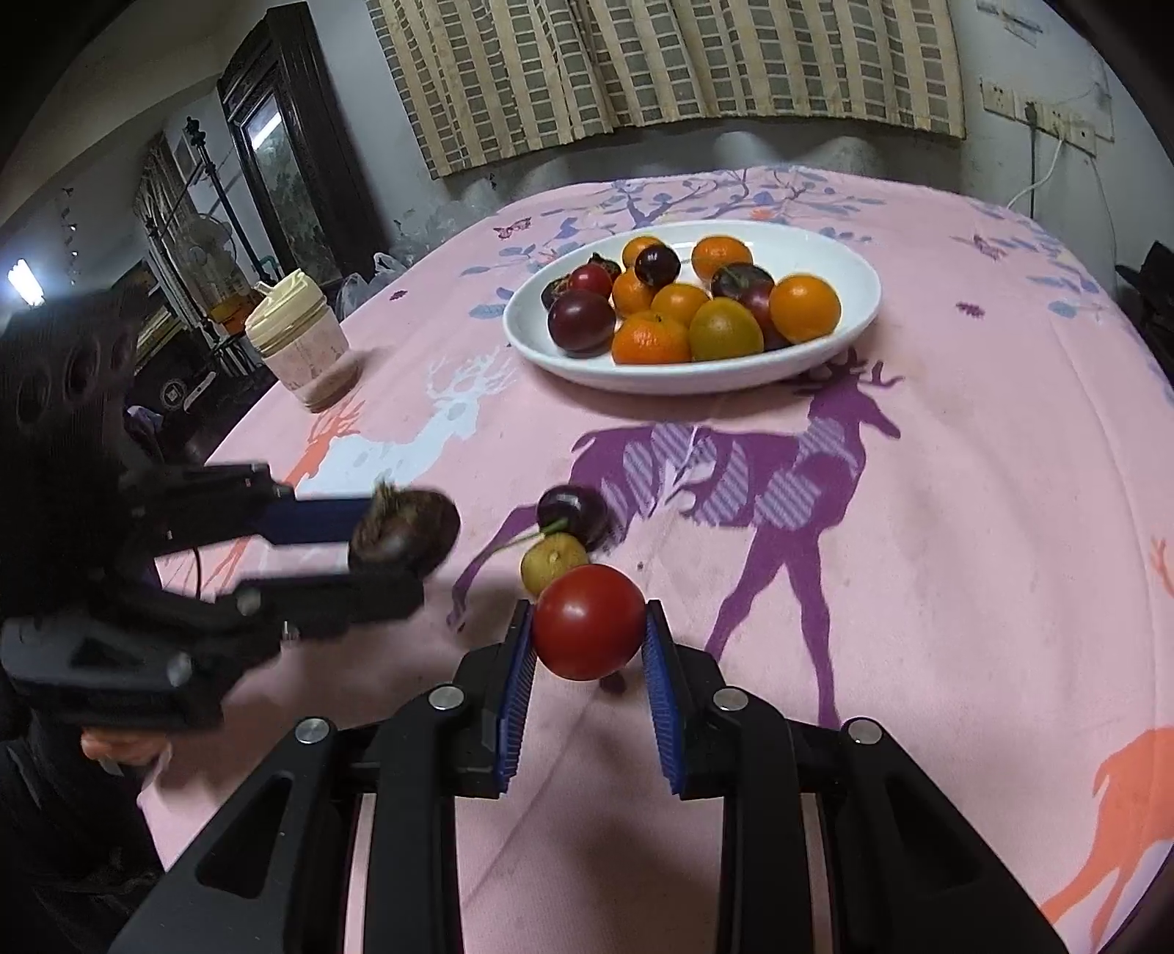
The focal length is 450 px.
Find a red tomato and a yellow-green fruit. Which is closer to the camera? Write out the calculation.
Red tomato: pixel (588, 617), depth ≈ 10.5 cm
Yellow-green fruit: pixel (556, 555), depth ≈ 16.4 cm
Comparison: 10.5 < 16.4
Closer to the camera: red tomato
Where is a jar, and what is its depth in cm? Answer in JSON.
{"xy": [299, 339], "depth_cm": 31.2}
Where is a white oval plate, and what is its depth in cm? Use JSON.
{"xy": [784, 249], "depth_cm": 29.6}
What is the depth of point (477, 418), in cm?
27.3
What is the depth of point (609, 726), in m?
0.138
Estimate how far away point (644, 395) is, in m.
0.242
